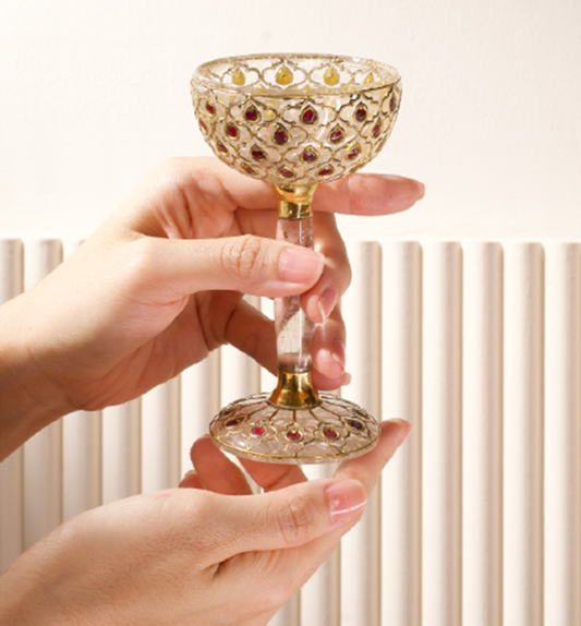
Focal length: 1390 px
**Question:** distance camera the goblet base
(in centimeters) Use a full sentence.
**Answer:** The depth of the goblet base is 47.2 cm.

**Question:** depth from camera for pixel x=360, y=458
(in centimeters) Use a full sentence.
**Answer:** From the viewpoint of this photo, pixel x=360, y=458 is 48.2 cm away.

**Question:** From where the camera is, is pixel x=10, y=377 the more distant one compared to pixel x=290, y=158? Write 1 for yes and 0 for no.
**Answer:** 1

